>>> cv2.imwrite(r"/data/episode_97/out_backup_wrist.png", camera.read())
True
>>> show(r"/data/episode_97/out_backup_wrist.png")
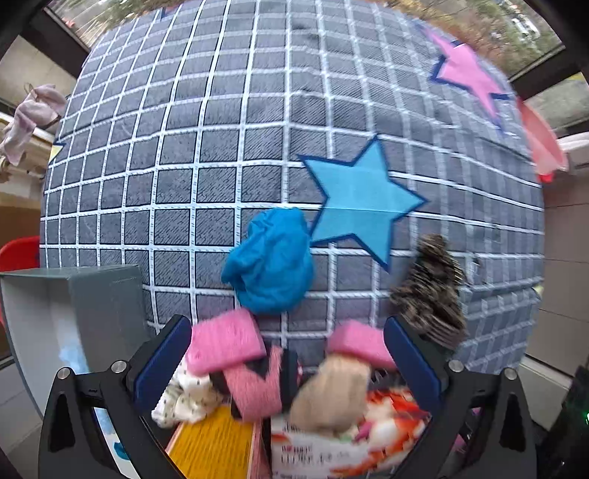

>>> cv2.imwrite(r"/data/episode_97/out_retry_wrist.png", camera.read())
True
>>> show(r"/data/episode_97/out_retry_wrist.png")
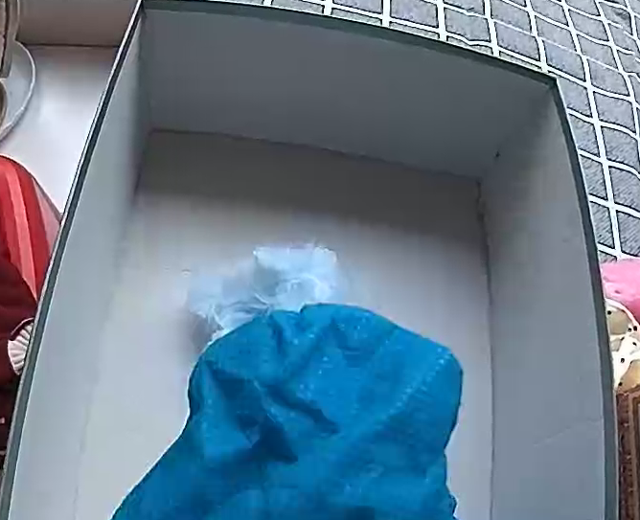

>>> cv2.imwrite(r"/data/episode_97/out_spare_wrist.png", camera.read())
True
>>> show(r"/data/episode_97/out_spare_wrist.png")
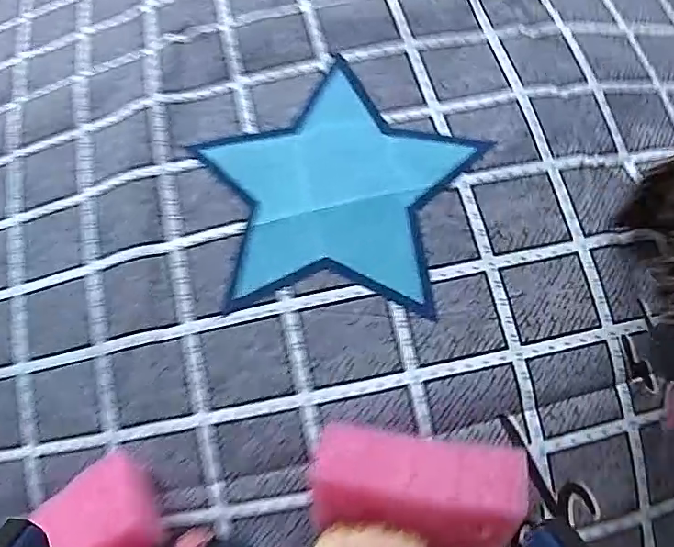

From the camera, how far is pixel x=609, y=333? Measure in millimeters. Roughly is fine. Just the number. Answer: 220
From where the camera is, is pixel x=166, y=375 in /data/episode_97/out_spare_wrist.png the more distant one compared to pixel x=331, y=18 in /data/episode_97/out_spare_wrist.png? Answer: No.
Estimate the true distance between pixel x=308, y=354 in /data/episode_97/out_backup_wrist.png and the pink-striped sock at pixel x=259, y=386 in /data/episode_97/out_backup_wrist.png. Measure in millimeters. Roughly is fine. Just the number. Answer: 63
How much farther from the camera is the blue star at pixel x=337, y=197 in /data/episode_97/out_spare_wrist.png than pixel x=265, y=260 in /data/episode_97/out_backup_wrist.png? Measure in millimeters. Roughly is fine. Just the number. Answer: 85
